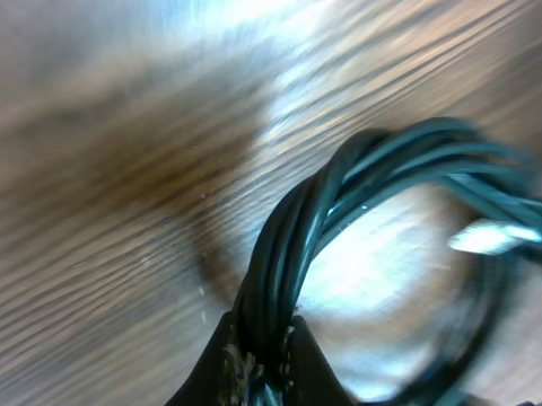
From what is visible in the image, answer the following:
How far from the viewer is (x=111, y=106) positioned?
4.32 inches

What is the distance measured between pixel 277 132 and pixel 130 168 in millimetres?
49

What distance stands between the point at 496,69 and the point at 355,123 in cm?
5.7

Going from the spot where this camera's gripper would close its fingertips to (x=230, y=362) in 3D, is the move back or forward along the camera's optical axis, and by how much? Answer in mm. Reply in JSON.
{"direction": "back", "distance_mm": 28}

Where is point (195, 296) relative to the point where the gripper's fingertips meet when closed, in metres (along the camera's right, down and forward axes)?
(-0.027, 0.000, 0.039)

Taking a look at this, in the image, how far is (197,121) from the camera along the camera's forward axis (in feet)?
0.381

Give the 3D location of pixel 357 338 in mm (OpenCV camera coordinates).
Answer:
(37, 58, 155)

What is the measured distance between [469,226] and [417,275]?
0.096 feet

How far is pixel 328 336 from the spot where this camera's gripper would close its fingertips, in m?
0.066

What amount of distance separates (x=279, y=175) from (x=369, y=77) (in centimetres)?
4.5

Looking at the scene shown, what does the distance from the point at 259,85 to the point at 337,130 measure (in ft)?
0.101

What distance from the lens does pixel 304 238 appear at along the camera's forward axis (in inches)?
3.81

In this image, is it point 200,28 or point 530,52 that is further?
point 530,52

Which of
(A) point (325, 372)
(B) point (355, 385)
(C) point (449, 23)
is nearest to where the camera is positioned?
(A) point (325, 372)

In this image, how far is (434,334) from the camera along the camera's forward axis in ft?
0.537

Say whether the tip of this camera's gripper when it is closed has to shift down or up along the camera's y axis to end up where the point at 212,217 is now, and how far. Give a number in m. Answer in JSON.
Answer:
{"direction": "up", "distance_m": 0.029}

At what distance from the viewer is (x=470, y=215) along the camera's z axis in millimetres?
148

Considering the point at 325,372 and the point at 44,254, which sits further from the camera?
the point at 44,254

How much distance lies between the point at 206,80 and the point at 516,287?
162mm

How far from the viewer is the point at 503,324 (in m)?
0.171

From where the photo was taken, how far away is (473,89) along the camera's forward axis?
13.3cm

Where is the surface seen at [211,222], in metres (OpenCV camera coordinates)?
(-0.021, 0.007, 0.127)

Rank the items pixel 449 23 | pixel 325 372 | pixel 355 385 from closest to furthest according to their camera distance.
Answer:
pixel 325 372, pixel 449 23, pixel 355 385

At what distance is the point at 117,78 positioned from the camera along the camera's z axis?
108 mm

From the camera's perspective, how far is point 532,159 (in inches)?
5.80

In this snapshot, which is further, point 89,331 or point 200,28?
point 89,331

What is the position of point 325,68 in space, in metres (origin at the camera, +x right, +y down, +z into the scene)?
(0.018, -0.044, 0.120)
